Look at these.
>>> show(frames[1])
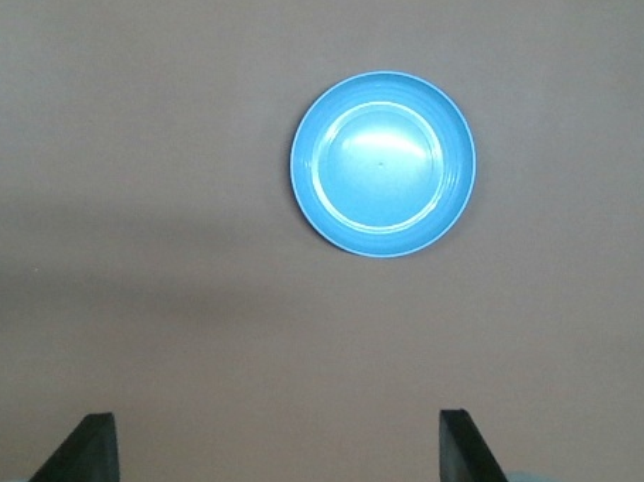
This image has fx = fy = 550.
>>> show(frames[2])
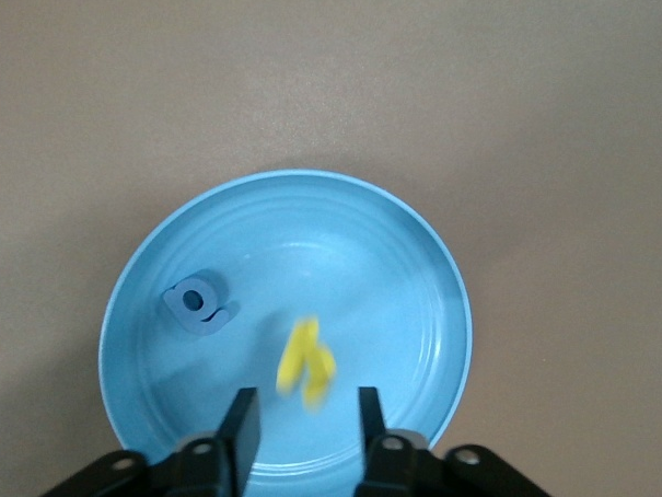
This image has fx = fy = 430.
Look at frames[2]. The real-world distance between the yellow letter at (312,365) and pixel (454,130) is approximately 16.0 centimeters.
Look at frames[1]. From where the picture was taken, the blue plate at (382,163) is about 59.5 centimeters away.
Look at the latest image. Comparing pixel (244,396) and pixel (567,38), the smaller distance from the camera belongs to pixel (244,396).
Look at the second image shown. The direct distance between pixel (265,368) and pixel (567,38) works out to 26.7 centimeters.
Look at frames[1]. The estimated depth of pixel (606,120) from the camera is 60.8 centimeters.
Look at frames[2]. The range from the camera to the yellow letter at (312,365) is 24.1 centimeters.
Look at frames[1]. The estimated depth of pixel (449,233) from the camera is 61.7 centimeters.
